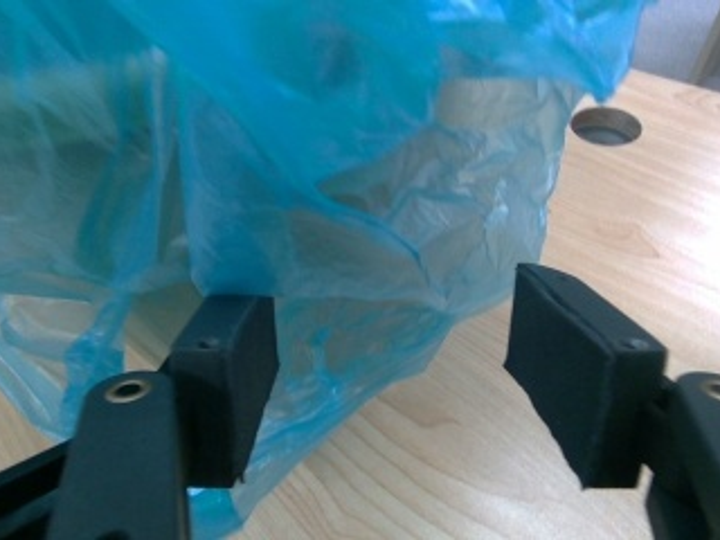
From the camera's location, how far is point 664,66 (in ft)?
5.145

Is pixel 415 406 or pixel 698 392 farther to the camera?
pixel 415 406

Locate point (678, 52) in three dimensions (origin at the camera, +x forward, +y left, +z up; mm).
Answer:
(1607, -1047, 715)

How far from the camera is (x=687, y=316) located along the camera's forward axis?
0.860 feet

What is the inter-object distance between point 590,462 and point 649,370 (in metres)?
0.017

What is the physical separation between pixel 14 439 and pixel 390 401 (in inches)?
8.05

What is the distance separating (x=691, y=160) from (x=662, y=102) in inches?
2.86

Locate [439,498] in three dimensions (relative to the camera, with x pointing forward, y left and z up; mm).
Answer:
(219, -36, -102)

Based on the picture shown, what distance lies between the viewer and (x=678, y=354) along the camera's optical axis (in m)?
0.250

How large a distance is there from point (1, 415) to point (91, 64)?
0.272 metres

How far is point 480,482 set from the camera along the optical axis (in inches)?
8.72

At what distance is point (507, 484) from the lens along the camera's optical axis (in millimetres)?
220

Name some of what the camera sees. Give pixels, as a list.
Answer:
- loose hanging bag (219, 147)

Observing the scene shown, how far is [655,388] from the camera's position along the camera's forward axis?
71 mm

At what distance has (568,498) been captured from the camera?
0.213 meters

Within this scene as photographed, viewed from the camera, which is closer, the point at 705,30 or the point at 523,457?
the point at 523,457

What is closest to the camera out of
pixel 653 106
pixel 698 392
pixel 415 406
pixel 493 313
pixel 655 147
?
pixel 698 392

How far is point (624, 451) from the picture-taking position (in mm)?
74
